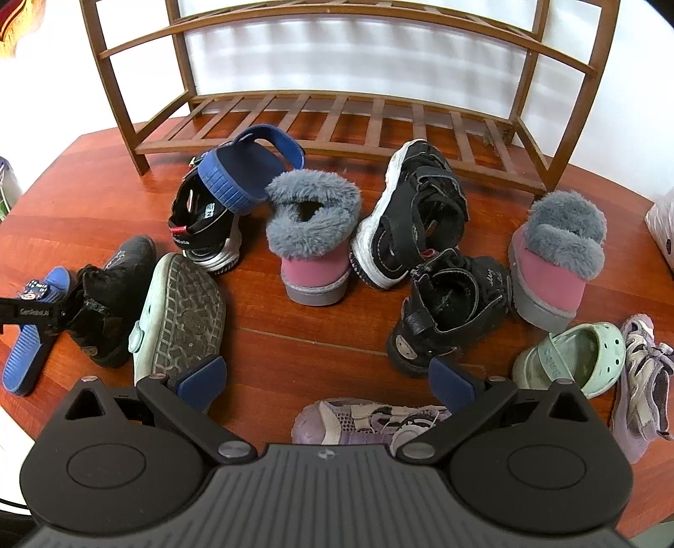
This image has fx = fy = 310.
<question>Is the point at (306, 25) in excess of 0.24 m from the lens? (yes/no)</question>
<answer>Yes</answer>
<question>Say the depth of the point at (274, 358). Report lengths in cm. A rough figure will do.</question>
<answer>Its depth is about 29 cm.</answer>
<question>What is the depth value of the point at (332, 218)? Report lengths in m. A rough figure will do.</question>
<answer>Looks like 0.27 m.</answer>
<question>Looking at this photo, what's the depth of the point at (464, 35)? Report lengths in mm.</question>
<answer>The depth is 380 mm.</answer>
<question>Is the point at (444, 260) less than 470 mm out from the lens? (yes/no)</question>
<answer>Yes</answer>
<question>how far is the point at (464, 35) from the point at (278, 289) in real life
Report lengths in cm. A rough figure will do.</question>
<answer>That's roughly 53 cm.</answer>
